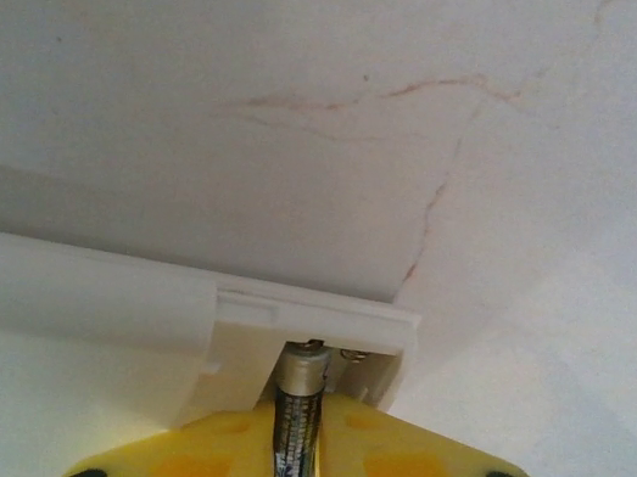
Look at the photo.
**Question:** To swap the remote control at (57, 357) and the battery at (299, 436), which way should someone at the camera slide the battery at (299, 436), right or left?
**Answer:** Left.

**Question:** To place a cup beside the remote control at (57, 357) on the side away from the battery at (299, 436), should it go right or left of the remote control at (57, 357) in the image?
**Answer:** Left.

